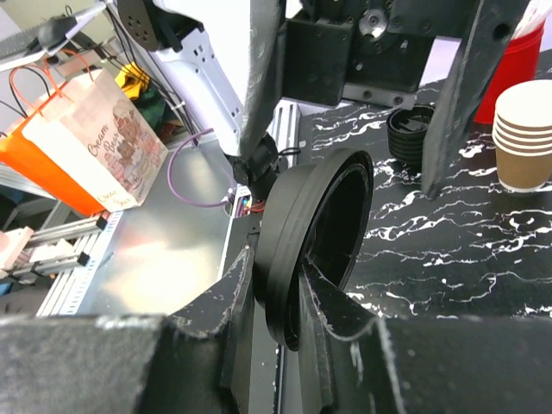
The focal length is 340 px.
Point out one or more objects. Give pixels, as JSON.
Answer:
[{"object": "lid", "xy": [315, 234]}]

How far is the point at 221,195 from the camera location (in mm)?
765

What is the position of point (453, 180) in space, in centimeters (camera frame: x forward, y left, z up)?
(55.9, -28.9, 5.0)

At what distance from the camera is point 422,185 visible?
0.16 metres

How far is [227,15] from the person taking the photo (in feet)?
1.10

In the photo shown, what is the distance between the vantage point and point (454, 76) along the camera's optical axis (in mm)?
159

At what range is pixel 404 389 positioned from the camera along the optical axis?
3.5 cm

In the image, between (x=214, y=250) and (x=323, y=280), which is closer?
(x=323, y=280)

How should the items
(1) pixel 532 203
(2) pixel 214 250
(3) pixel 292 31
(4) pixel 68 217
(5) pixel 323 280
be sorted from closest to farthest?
(5) pixel 323 280 → (3) pixel 292 31 → (1) pixel 532 203 → (2) pixel 214 250 → (4) pixel 68 217

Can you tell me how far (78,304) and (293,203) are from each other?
76.5 centimetres

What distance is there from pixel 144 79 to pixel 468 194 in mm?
856

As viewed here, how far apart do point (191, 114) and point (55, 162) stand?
34.9 centimetres

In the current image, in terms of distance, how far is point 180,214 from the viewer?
2.543 feet

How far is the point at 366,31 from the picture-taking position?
0.20 metres

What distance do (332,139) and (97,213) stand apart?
0.64 metres

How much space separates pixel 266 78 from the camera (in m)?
0.17

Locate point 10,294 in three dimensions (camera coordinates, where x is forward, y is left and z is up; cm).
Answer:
(84.4, 67.9, -21.2)
